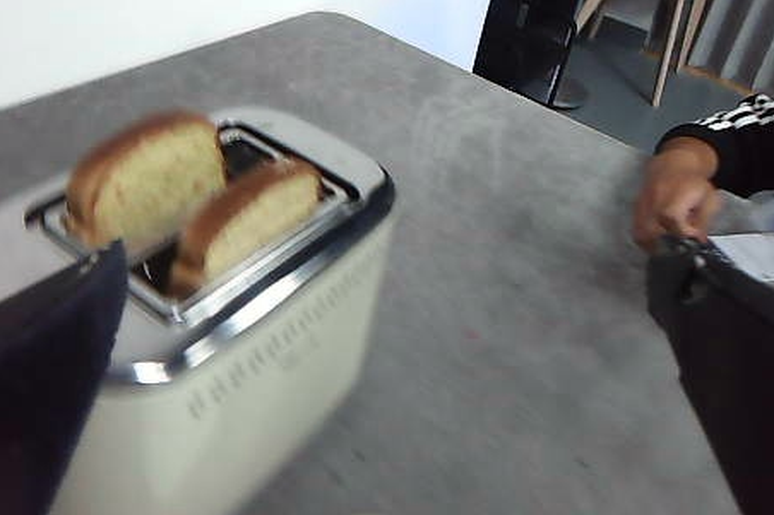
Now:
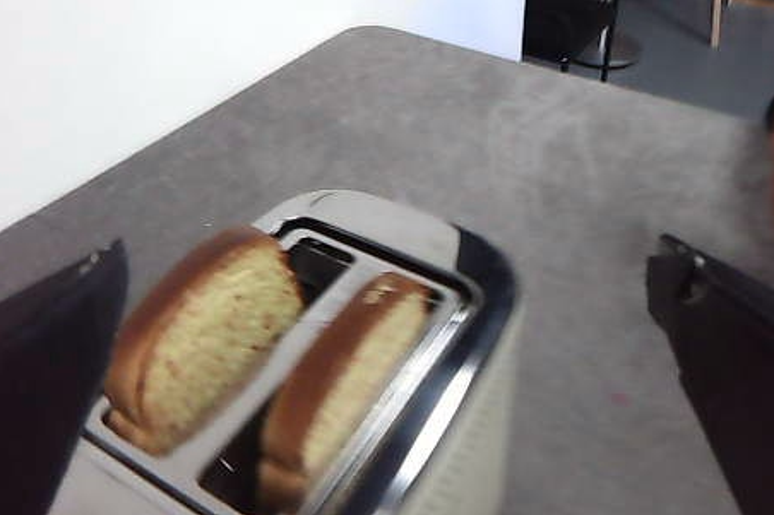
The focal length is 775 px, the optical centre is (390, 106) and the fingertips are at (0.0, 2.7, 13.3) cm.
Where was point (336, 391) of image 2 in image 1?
[239, 219]
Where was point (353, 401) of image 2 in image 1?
[250, 237]
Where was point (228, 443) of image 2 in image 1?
[149, 258]
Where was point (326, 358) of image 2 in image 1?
[235, 195]
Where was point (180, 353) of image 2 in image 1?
[128, 185]
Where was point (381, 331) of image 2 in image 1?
[281, 192]
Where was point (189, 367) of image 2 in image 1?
[131, 199]
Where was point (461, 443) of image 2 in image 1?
[325, 294]
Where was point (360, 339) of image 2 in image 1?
[264, 189]
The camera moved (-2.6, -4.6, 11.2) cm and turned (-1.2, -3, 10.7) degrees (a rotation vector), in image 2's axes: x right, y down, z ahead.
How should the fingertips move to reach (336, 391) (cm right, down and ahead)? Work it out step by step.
In image 1: (239, 219)
Lens distortion: small
Without the rotation = (239, 219) rotated by (1.2, 3, -10.7) degrees = (303, 224)
Disparity in y = 224 - 391 = -167 px
Pixels from centre = 224 - 106 = 118 px
Depth = (focal length · move down - pixels from centre · move ahead) / disparity = (775 · (-4.6) - 118 · 11.2) / (-167) = (-3565 - 1321.6) / (-167) = -4886.6 / (-167) = 29.3 cm
Right of the camera = (x - centre x) · depth / focal length = (336 - 390) · 29.3 / 775 = -2.0 cm
Down from the camera = (y - centre y) · depth / focal length = (391 - 106) · 29.3 / 775 = 10.8 cm
From the fingertips = (right, down, depth) - fingertips = (-2.0, 10.8, 29.3) - (0.0, 2.7, 13.3) = (-2.0, 8.1, 16.0) cm
Between the fingers? no
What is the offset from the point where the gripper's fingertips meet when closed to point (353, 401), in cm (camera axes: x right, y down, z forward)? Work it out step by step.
In image 1: (250, 237)
Lens distortion: small
Without the rotation = (250, 237) rotated by (1.2, 3, -10.7) degrees = (317, 239)
Disparity in y = 239 - 401 = -162 px
Pixels from centre = 239 - 106 = 133 px
Depth = (focal length · move down - pixels from centre · move ahead) / disparity = (775 · (-4.6) - 133 · 11.2) / (-162) = (-3565 - 1489.6) / (-162) = -5054.6 / (-162) = 31.2 cm
Right of the camera = (x - centre x) · depth / focal length = (353 - 390) · 31.2 / 775 = -1.5 cm
Down from the camera = (y - centre y) · depth / focal length = (401 - 106) · 31.2 / 775 = 11.9 cm
From the fingertips = (right, down, depth) - fingertips = (-1.5, 11.9, 31.2) - (0.0, 2.7, 13.3) = (-1.5, 9.2, 17.9) cm
Between the fingers? no
